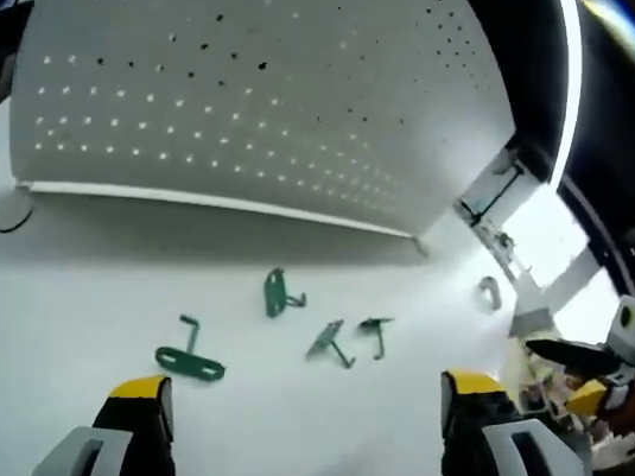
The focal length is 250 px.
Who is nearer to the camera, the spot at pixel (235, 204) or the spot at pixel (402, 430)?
the spot at pixel (402, 430)
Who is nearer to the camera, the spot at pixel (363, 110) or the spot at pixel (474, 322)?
the spot at pixel (363, 110)
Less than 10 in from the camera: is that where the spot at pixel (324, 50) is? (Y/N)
Y
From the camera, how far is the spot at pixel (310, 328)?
8.5 in
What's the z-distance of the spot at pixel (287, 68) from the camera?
7.1 in
